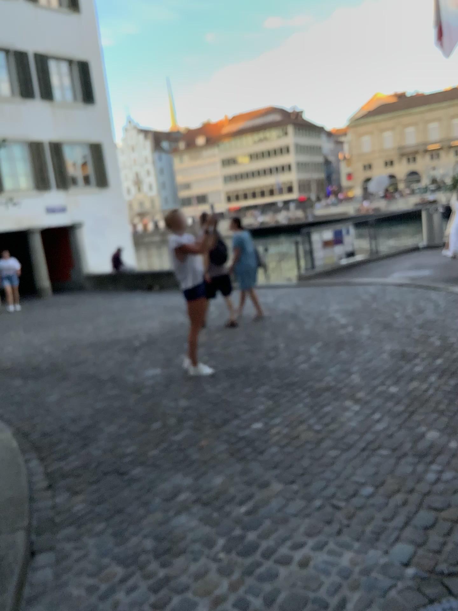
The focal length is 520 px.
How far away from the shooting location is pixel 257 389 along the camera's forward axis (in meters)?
4.67

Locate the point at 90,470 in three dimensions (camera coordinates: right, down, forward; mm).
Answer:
(-906, 1130, 3410)

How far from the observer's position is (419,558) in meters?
2.14

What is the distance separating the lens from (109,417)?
4371mm

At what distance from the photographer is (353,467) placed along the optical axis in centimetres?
299

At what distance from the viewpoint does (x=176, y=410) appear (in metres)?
4.36

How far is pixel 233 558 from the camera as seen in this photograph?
2.28 metres

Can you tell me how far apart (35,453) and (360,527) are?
8.15 feet

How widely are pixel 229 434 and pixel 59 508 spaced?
1246 mm

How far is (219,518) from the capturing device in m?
2.62

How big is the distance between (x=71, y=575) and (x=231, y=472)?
42.7 inches

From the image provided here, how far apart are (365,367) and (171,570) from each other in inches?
122

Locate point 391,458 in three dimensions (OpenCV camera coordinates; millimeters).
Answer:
(967, 944, 3062)

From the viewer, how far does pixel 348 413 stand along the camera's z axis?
12.6 feet

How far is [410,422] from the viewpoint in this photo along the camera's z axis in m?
3.56

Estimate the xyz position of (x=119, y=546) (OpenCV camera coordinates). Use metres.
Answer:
(-0.52, 1.19, 2.49)
